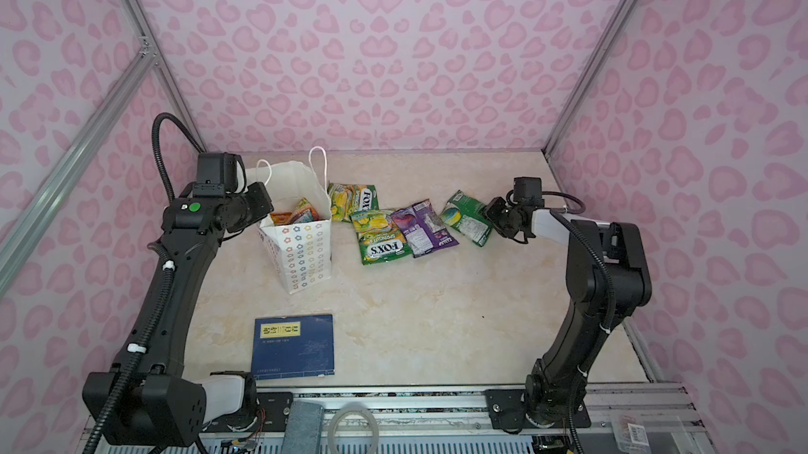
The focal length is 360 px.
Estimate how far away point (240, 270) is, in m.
0.950
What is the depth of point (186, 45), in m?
0.962
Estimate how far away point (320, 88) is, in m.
1.077
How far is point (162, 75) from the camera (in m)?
0.992
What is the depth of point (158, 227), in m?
1.007
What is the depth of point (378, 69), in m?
1.033
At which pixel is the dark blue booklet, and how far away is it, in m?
(301, 339), 0.833 m
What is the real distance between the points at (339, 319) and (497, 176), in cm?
68.7
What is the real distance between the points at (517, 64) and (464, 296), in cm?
66.1
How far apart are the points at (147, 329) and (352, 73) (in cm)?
82.5
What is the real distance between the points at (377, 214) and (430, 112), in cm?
38.1
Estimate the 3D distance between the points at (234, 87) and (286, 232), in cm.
54.7
